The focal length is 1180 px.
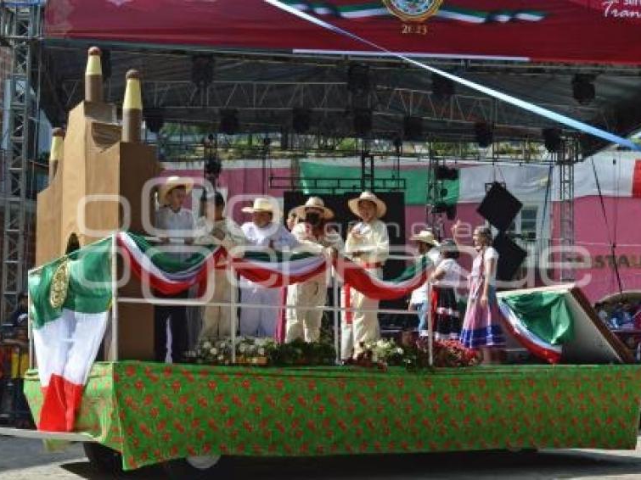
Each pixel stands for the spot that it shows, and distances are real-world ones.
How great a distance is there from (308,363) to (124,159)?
204 cm

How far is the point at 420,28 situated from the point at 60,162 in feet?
26.0

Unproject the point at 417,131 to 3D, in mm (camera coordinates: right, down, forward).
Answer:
(1739, -1961, 21209)

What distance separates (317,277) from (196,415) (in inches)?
67.1

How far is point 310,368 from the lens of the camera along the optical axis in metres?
8.70

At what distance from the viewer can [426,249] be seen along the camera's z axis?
1120 centimetres

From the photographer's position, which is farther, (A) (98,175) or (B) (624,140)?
(A) (98,175)

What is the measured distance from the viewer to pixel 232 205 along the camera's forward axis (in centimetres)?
2559

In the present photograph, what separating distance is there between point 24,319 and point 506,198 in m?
9.48

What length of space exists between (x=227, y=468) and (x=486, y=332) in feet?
8.46

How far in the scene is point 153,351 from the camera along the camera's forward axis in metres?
8.45

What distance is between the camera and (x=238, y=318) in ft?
34.5

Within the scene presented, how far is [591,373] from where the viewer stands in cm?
1004

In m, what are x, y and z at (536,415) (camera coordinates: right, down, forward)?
(1.79, 1.45, 9.79)

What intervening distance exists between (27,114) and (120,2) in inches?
93.5

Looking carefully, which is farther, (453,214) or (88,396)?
(453,214)

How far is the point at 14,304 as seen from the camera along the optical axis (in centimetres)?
1691

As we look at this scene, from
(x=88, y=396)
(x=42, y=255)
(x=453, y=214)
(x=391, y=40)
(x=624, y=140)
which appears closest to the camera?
(x=624, y=140)

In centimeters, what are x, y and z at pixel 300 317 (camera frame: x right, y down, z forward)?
(-17, 67, 1010)

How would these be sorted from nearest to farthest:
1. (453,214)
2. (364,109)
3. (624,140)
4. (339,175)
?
(624,140) → (364,109) → (453,214) → (339,175)

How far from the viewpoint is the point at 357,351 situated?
9.30m

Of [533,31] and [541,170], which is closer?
[533,31]

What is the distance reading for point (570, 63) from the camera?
16855 millimetres
